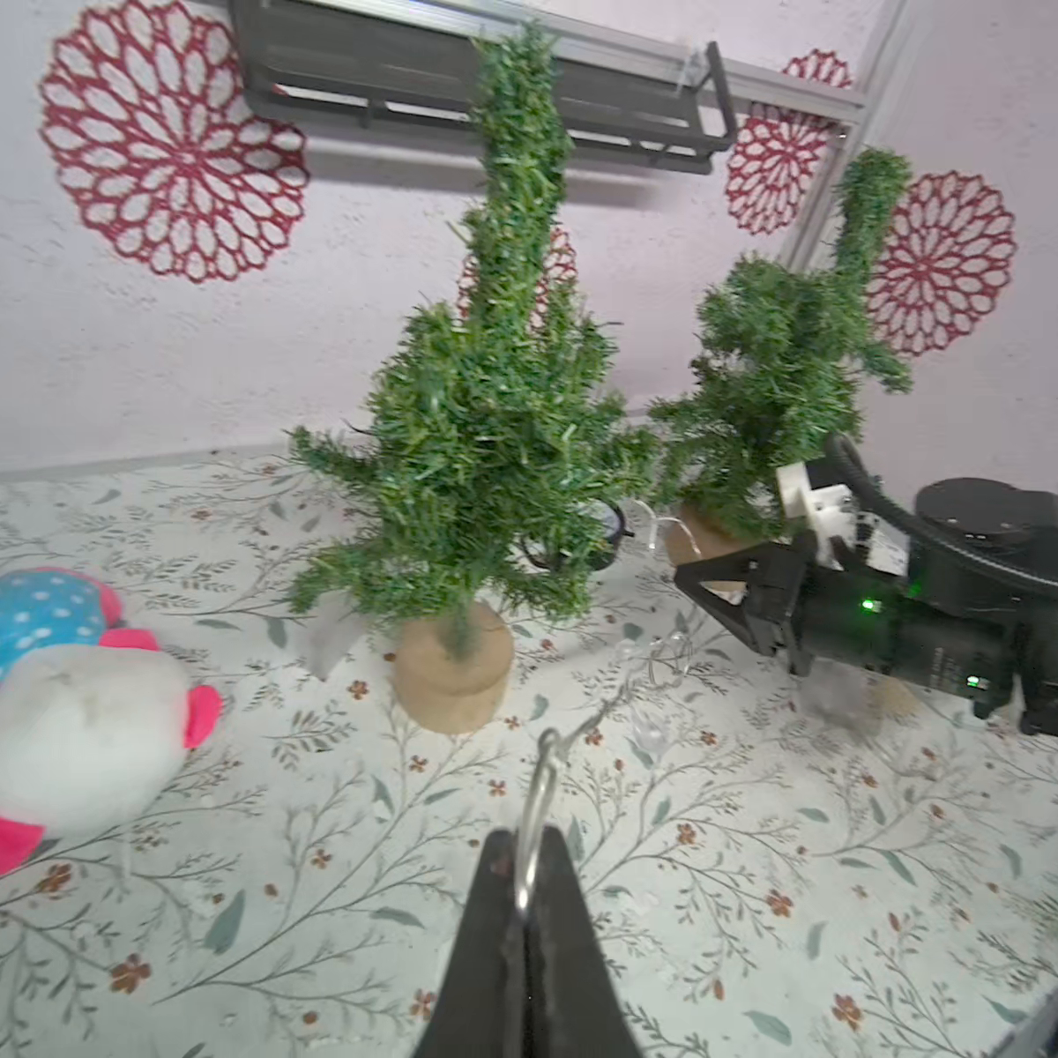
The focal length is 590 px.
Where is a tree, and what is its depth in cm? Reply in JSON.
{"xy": [786, 332], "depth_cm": 49.1}
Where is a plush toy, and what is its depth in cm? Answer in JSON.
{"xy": [81, 718], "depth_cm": 34.5}
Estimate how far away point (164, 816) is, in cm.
38.2
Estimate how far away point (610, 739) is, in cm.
48.2
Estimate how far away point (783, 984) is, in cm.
38.1
